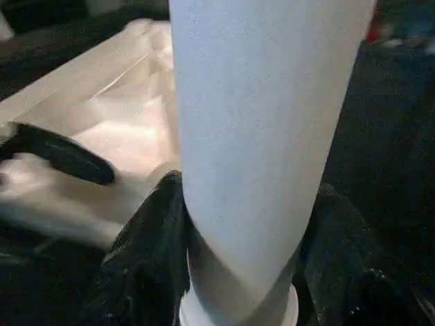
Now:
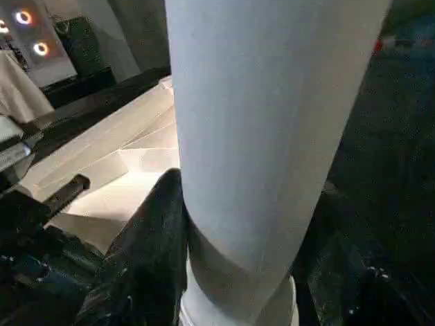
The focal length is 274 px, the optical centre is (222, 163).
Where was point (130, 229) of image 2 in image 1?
on the gripper
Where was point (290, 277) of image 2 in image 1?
on the gripper
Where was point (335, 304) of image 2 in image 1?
on the gripper
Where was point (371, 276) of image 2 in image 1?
on the gripper
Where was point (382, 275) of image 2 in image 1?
on the gripper
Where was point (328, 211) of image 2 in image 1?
on the gripper
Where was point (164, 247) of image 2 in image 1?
on the gripper
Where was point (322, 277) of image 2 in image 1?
on the gripper
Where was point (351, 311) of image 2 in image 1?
on the gripper
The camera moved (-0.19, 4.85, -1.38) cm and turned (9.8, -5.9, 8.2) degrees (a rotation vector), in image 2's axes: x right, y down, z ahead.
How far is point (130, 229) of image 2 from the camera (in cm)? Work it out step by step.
Same point in image 1: it moves with the camera, so can't triangulate
Estimated depth ~ 6.2 cm
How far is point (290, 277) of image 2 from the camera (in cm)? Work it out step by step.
Same point in image 1: it moves with the camera, so can't triangulate
Estimated depth ~ 8.3 cm
